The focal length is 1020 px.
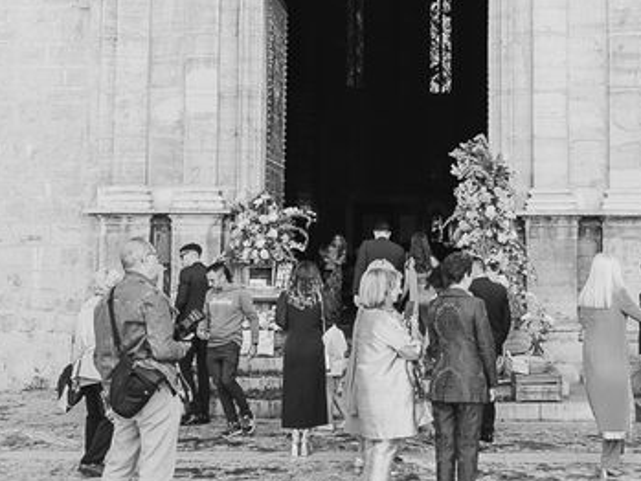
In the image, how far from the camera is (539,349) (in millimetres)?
11341

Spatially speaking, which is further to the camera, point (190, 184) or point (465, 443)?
point (190, 184)

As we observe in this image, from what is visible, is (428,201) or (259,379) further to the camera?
(428,201)

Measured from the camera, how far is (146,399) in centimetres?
573

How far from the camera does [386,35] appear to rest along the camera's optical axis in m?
24.7

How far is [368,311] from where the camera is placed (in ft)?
23.1

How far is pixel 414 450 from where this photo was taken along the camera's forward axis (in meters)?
8.95

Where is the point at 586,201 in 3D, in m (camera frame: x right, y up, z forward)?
(3.25, 0.48, 12.23)

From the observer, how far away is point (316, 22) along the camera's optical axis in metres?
22.5

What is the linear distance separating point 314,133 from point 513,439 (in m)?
13.8

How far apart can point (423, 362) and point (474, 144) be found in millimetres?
5608

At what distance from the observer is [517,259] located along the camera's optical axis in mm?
11664

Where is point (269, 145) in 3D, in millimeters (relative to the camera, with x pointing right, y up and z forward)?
(-667, 1240, 13430)

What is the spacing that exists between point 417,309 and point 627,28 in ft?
14.6

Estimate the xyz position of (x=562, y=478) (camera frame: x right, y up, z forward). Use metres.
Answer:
(1.84, -1.81, 7.73)

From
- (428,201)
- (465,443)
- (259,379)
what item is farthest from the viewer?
(428,201)

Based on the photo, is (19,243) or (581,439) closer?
(581,439)

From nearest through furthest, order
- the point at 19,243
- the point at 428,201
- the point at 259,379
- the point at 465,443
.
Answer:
the point at 465,443
the point at 259,379
the point at 19,243
the point at 428,201

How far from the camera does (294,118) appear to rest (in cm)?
2057

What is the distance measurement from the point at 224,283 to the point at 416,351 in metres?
3.40

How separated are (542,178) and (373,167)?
1179cm

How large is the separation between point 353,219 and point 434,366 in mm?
16807

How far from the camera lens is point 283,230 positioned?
12.7m
